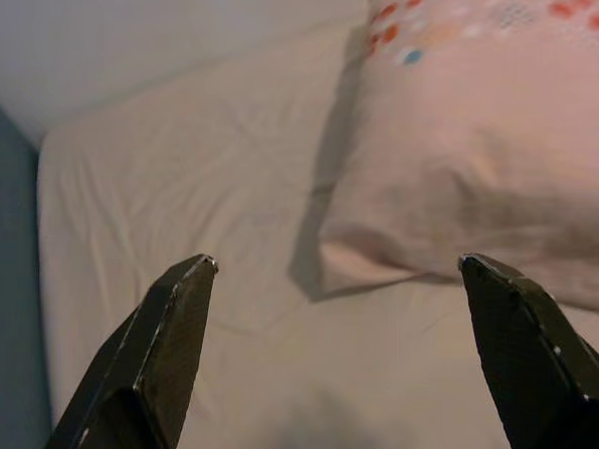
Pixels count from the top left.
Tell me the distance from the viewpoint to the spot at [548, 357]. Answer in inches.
2.8 inches, roughly.
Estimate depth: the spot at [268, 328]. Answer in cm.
Approximately 49.8 centimetres.
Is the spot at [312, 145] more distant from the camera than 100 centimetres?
No.
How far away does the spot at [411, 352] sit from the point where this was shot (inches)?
17.6 inches from the camera.
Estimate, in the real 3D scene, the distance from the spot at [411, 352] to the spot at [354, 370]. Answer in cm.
About 6.6 centimetres apart.
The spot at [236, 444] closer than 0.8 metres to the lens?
Yes.
